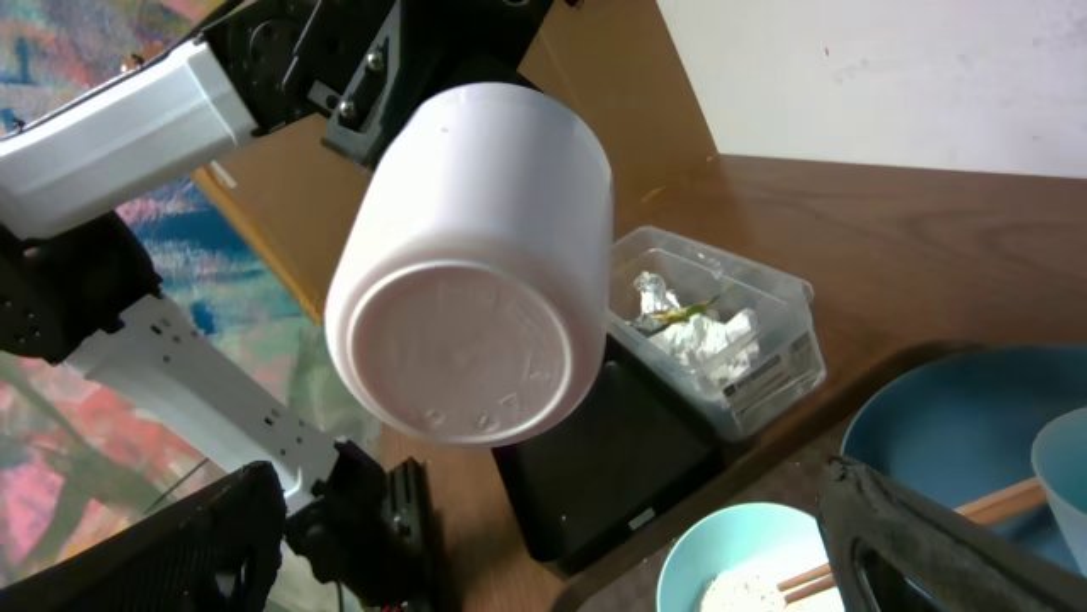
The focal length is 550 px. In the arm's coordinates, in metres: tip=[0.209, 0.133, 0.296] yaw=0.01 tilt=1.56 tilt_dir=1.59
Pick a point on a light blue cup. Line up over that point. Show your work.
Light blue cup: at (1058, 453)
Where the gripper would land: below the picture
Error right in the picture ≈ 0.165 m
Error up in the picture ≈ 0.142 m
Picture right, in the arm's axes = (cos(yaw), sin(yaw)) = (cos(0.01), sin(0.01)) = (1.000, 0.010)
Picture up, in the arm's axes = (-sin(yaw), cos(yaw)) = (-0.010, 1.000)
Move = error right * picture right + error up * picture up = 0.165 * (1.000, 0.010) + 0.142 * (-0.010, 1.000) = (0.164, 0.144) m
New position = tip + move = (0.209, 0.133) + (0.164, 0.144) = (0.373, 0.277) m
Distance to move = sqrt(0.164^2 + 0.144^2) = 0.218 m
Lined up already (within 0.02 m)? 0.218 >= 0.02, so no
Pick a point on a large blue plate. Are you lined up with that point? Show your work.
Large blue plate: at (945, 427)
Where the gripper would land: below the picture
Error right in the picture ≈ 0.156 m
Error up in the picture ≈ 0.233 m
Picture right, in the arm's axes = (cos(yaw), sin(yaw)) = (cos(0.01), sin(0.01)) = (1.000, 0.010)
Picture up, in the arm's axes = (-sin(yaw), cos(yaw)) = (-0.010, 1.000)
Move = error right * picture right + error up * picture up = 0.156 * (1.000, 0.010) + 0.233 * (-0.010, 1.000) = (0.154, 0.235) m
New position = tip + move = (0.209, 0.133) + (0.154, 0.235) = (0.363, 0.368) m
Distance to move = sqrt(0.154^2 + 0.235^2) = 0.281 m
Lined up (within 0.02 m)? 0.281 >= 0.02, so no
